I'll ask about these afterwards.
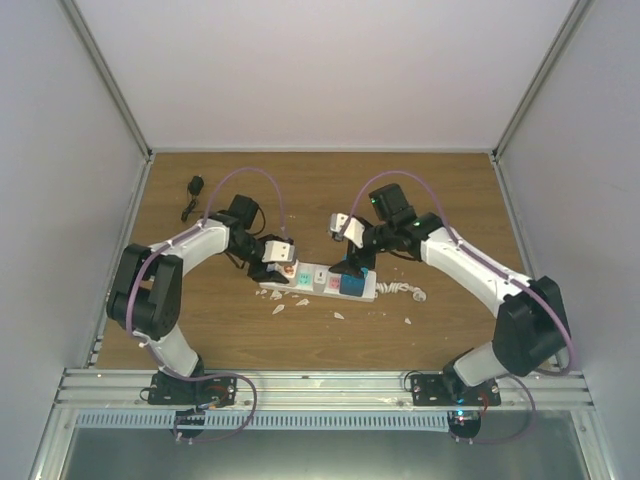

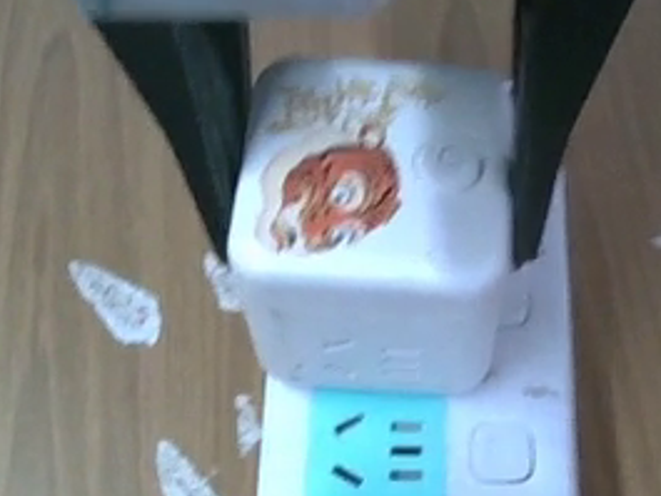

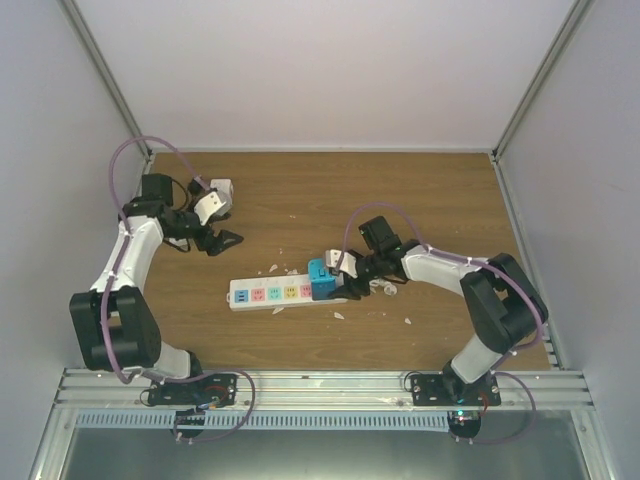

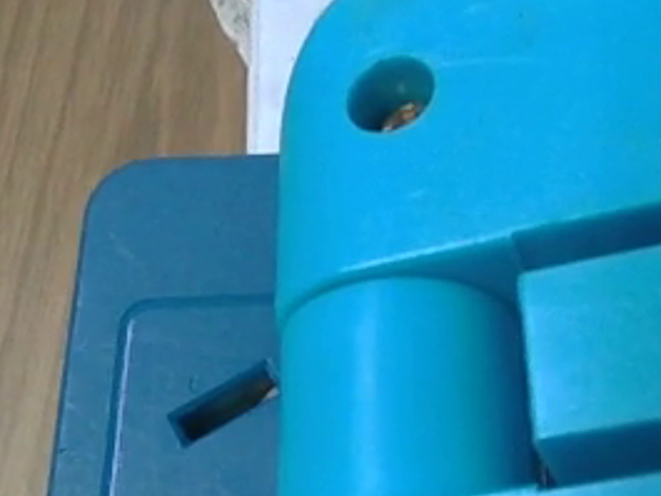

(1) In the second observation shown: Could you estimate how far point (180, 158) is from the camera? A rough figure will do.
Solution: 0.21 meters
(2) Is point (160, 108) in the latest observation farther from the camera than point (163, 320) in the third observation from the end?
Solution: no
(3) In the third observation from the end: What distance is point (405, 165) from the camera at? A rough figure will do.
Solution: 0.21 meters
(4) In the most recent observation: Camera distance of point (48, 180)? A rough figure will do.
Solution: 0.20 meters
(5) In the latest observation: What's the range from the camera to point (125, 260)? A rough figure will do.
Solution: 0.08 meters
